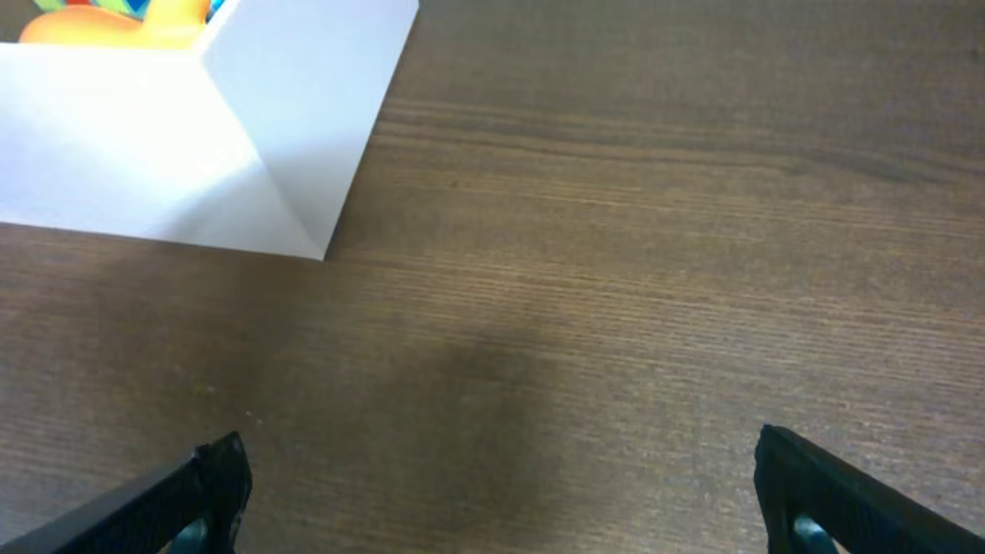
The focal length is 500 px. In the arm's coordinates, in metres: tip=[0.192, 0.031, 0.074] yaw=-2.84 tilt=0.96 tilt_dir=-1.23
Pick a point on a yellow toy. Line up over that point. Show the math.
Yellow toy: pixel (90, 25)
Spot straight below the gripper: (502, 506)
Gap right in the image ≈ -0.174 m
Gap up in the image ≈ 0.182 m
Image right, in the arm's axes = (cos(yaw), sin(yaw)) = (cos(-2.84), sin(-2.84)) = (-0.955, -0.297)
Image up, in the arm's axes = (-sin(yaw), cos(yaw)) = (0.297, -0.955)
Move = gap right · image right + gap up · image up = -0.174 · (-0.955, -0.297) + 0.182 · (0.297, -0.955) = (0.220, -0.122) m
Target = tip + move = (0.192, 0.031) + (0.220, -0.122) = (0.412, -0.091) m
Distance to move = √(0.220² + (-0.122)²) = 0.252 m
Lined up before moving (within 0.02 m)? 0.252 ≥ 0.02, so no
